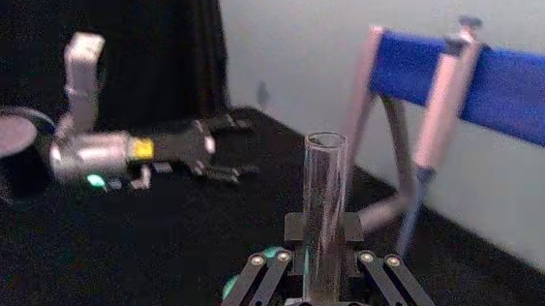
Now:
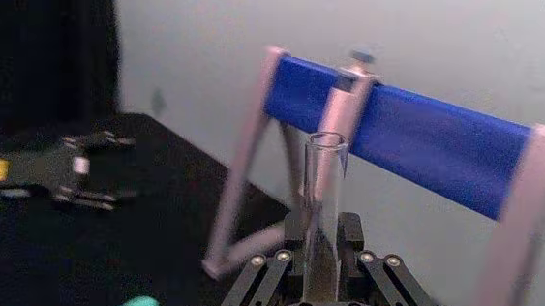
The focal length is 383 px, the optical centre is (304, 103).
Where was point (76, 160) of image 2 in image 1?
[206, 139]
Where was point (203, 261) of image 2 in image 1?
hidden
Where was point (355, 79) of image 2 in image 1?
[464, 45]
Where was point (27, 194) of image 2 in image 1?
[170, 168]
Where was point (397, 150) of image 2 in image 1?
[511, 112]
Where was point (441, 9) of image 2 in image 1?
out of view
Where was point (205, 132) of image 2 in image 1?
[309, 117]
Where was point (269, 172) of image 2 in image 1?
[373, 152]
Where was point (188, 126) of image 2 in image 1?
[292, 113]
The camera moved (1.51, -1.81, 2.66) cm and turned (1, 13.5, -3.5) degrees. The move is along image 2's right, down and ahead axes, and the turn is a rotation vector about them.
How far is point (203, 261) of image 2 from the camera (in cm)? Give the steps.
Same point in image 1: hidden, so can't triangulate
Estimated depth ≈ 47.6 cm
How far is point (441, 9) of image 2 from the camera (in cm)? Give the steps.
Same point in image 1: out of view, so can't triangulate
Estimated depth ≈ 39.2 cm
